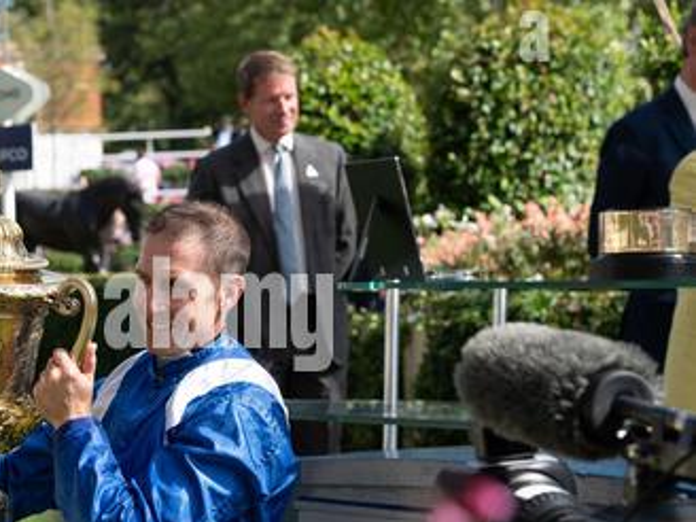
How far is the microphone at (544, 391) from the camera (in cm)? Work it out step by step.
Edges: (461, 348), (658, 400)
Physical size across the line of sight ~ 23.5 cm
Size in pixels = sqrt((658 - 461)**2 + (400 - 348)**2) = 204 px
Focal length ~ 1800 px
Depth = focal length * physical size / size in pixels = 1800 * 23.5 / 204 = 207.4 cm
